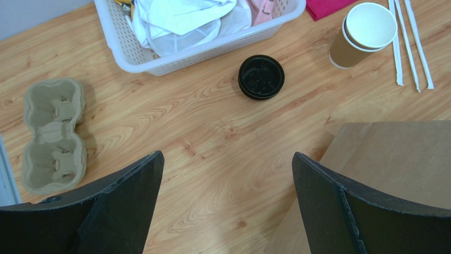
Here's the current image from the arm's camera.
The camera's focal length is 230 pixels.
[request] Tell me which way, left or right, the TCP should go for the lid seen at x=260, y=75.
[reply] right
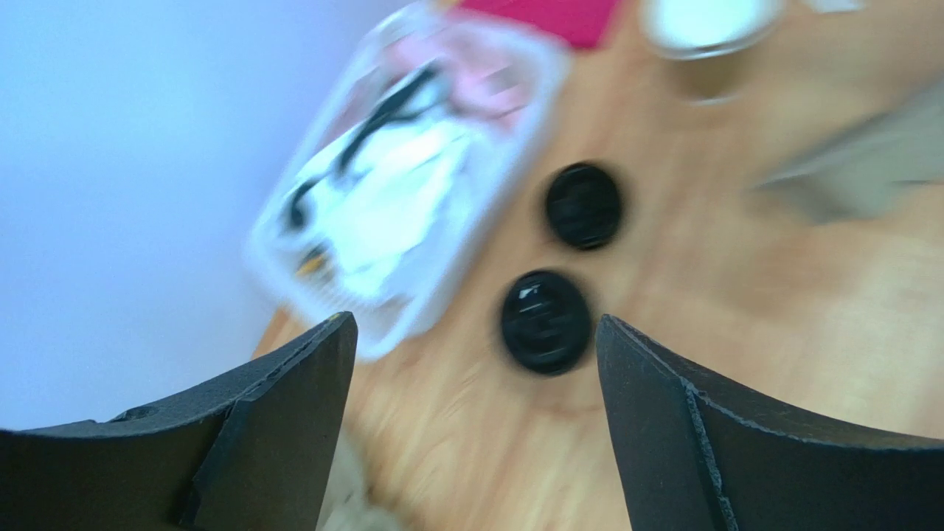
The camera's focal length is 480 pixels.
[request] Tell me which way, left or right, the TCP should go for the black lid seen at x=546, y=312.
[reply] right
